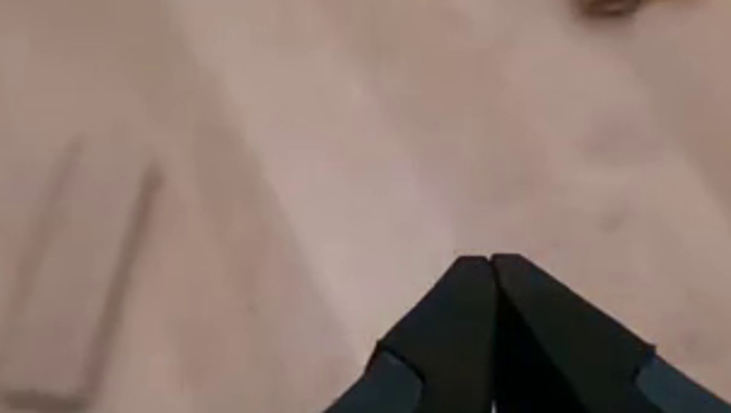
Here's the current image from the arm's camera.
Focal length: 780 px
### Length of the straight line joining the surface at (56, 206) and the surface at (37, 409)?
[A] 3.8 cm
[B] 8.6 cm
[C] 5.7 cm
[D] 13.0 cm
[C] 5.7 cm

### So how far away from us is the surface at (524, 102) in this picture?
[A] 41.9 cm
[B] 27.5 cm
[B] 27.5 cm

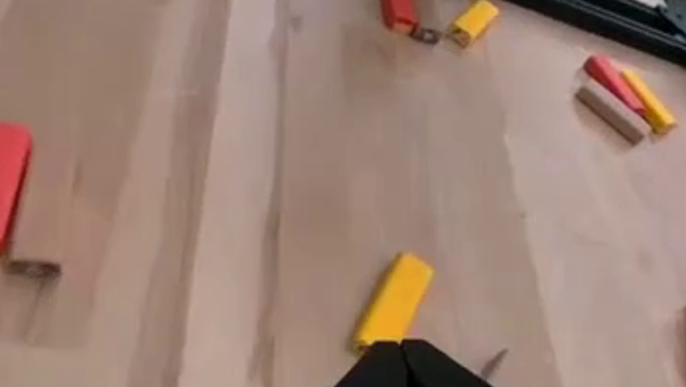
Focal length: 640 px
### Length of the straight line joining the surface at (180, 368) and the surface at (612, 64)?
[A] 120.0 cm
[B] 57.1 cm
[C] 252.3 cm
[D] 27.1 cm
[B] 57.1 cm

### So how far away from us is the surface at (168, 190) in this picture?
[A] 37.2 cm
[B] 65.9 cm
[A] 37.2 cm

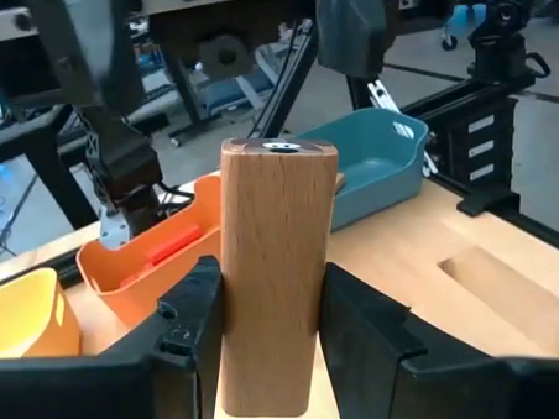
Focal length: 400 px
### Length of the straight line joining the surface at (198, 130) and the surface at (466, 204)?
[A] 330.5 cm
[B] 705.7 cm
[A] 330.5 cm

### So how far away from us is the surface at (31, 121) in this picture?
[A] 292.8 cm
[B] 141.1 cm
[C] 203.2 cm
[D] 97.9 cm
[D] 97.9 cm

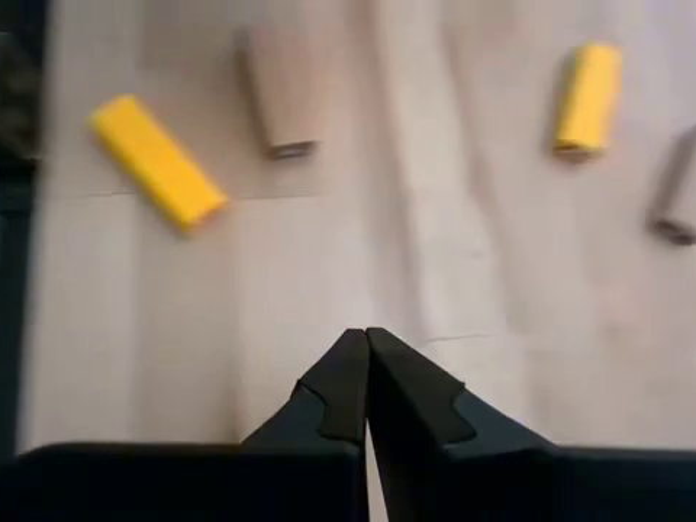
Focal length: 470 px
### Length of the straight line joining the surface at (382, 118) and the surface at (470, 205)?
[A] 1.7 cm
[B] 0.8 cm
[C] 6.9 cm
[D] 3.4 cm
[C] 6.9 cm

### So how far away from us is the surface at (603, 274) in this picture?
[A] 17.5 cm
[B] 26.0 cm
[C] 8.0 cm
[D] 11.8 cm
[B] 26.0 cm

